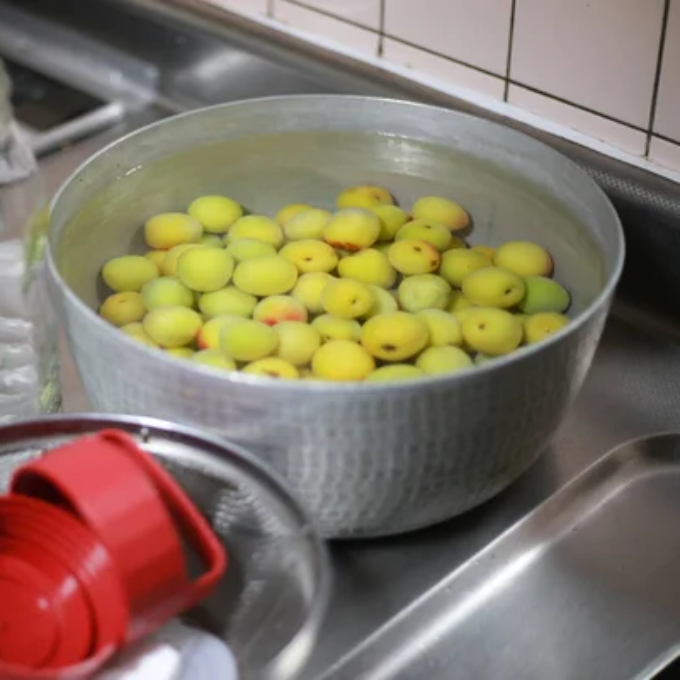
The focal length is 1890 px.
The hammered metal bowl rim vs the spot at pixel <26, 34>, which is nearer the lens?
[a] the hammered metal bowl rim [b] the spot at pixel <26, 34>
a
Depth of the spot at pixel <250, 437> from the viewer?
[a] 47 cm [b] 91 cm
b
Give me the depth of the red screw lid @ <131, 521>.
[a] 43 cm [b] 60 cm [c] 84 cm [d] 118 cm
c
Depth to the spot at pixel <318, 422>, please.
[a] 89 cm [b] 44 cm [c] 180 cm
a
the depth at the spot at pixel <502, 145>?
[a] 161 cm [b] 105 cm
b
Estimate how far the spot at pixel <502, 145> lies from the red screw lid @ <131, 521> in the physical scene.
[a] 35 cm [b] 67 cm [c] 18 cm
a
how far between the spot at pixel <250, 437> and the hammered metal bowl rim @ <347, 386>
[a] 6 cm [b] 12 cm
a
